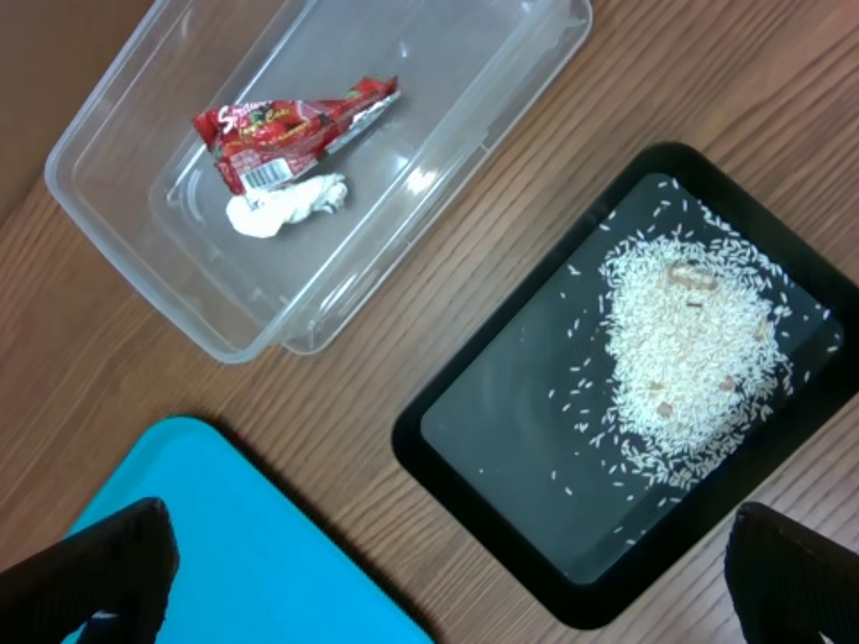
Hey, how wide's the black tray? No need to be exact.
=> 0.20 m
